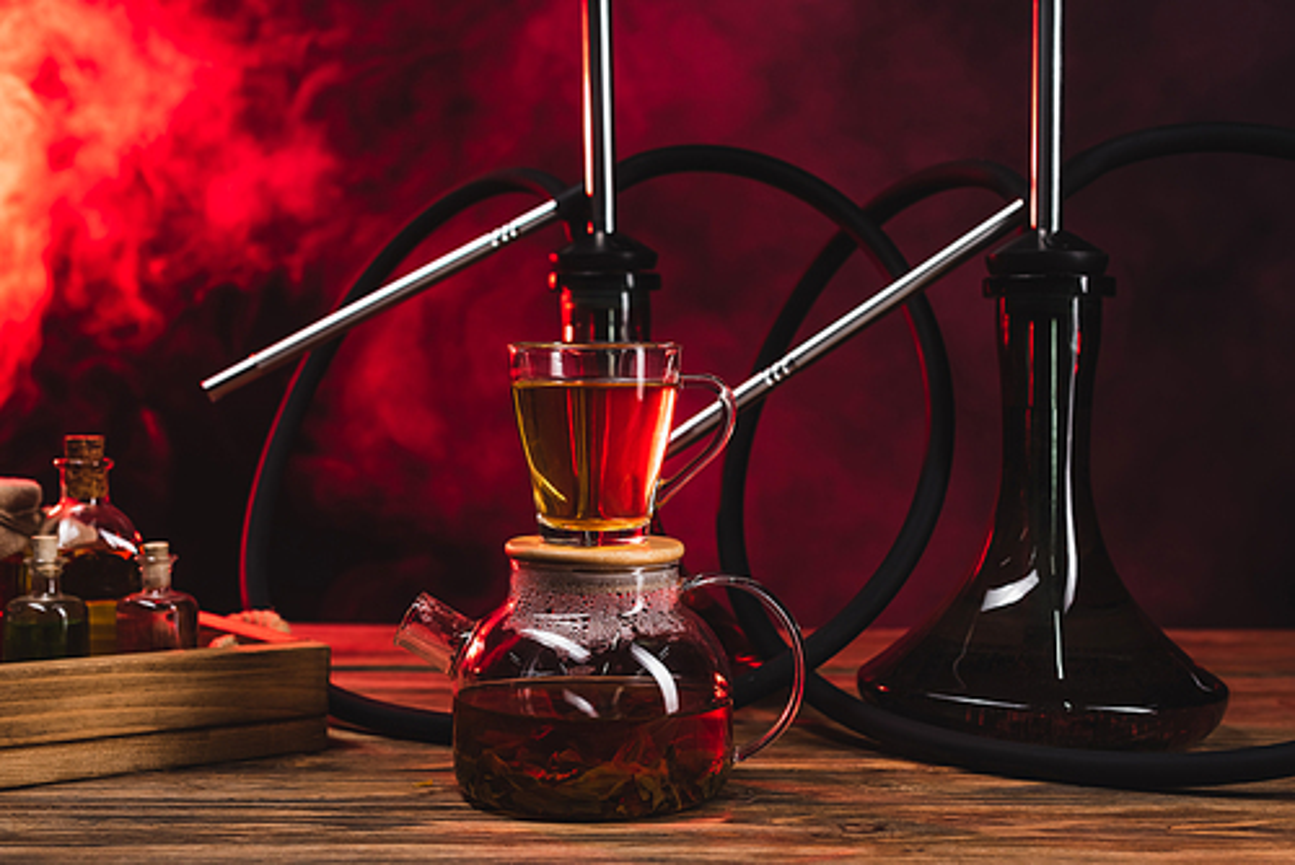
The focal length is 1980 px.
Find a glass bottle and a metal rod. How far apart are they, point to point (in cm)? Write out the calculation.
Glass bottle: pixel (1050, 558), depth ≈ 110.0 cm
Metal rod: pixel (376, 301), depth ≈ 116.2 cm
Difference in the image plane ≈ 41.1 cm
Depth difference = 116.2 - 110.0 = 6.2 cm
Total distance = sqrt(difference in the image plane^2 + depth difference^2) = sqrt(41.1^2 + 6.2^2) = 41.6 cm
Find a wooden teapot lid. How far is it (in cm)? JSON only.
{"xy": [596, 552], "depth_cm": 97.3}
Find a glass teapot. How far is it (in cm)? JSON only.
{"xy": [594, 682], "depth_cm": 97.3}
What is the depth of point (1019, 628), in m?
1.089
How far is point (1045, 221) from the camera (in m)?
1.105
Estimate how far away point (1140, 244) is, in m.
1.581
